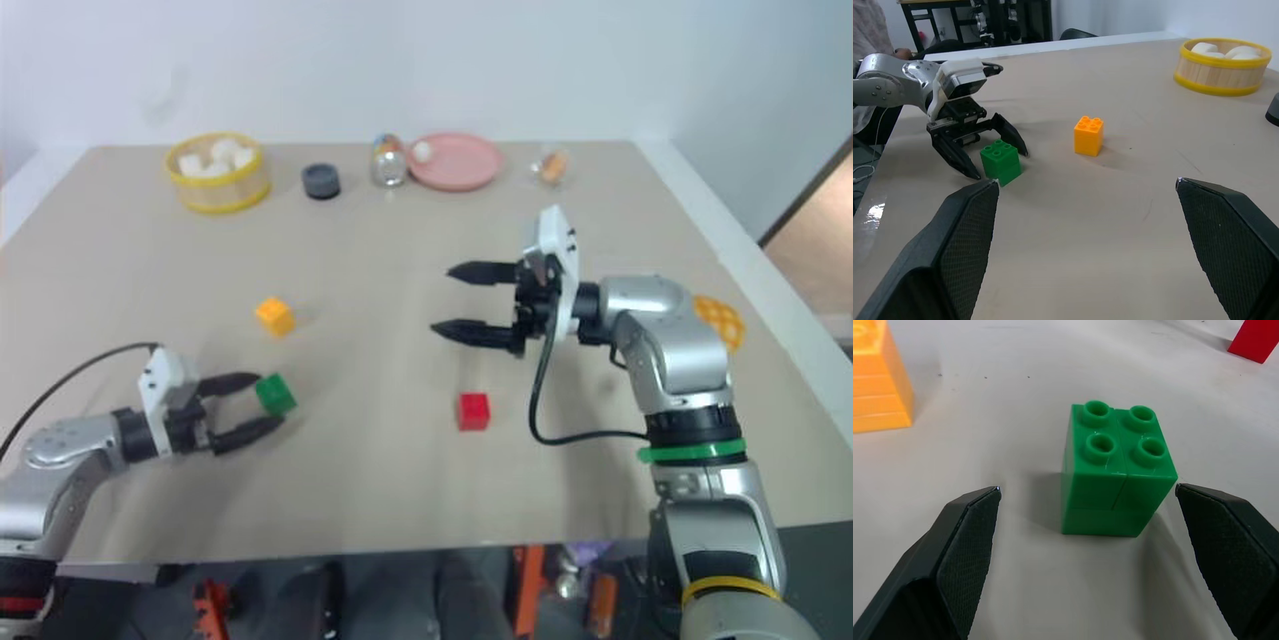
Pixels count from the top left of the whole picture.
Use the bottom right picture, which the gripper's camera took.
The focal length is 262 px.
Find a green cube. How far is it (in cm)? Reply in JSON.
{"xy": [1117, 471], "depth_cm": 7.8}
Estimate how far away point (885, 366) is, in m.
0.108
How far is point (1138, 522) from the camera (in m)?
0.094
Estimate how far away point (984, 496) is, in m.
0.083
